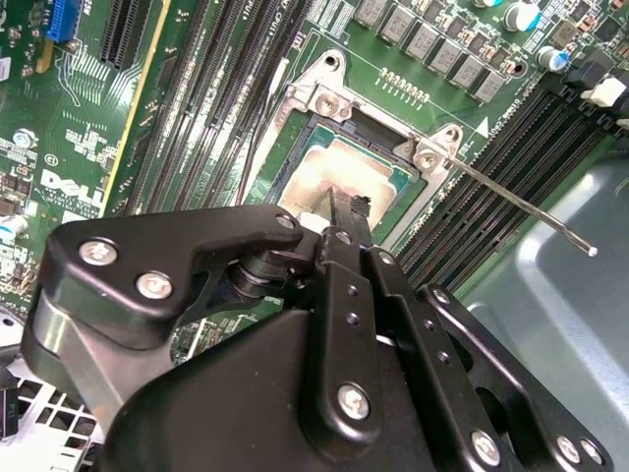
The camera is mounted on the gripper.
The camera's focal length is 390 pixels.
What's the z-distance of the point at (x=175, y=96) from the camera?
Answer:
14 cm
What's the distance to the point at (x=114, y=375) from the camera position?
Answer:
6 cm
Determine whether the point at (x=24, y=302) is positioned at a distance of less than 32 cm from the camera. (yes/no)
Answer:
yes
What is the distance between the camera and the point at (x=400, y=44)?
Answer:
13 cm
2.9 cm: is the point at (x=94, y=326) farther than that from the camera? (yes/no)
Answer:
yes
